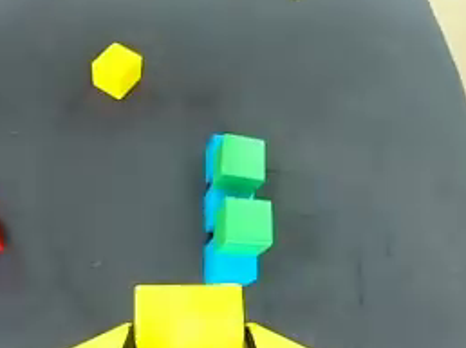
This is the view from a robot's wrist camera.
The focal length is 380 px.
[request] If the green cube at x=241, y=217 tows the yellow cube at x=116, y=69 behind it, which way is the pair heading in the image, left or right?
[reply] right
[request] Which side of the green cube at x=241, y=217 is the yellow cube at x=116, y=69 on, right or left?
[reply] left
